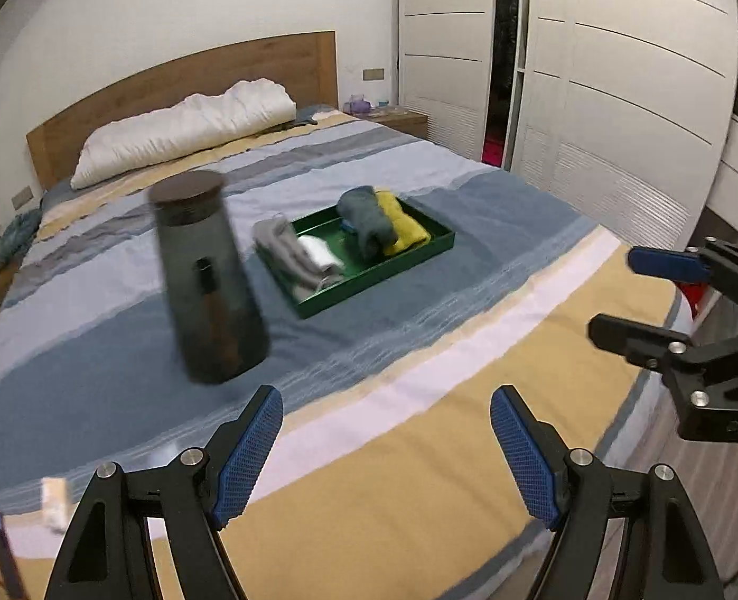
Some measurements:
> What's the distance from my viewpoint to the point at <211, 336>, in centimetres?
about 33 cm
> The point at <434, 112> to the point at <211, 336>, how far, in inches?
about 76 in
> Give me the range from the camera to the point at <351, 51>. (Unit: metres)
about 1.59 m
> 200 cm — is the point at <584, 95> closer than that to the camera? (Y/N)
Y
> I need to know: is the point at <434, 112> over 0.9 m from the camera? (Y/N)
Y
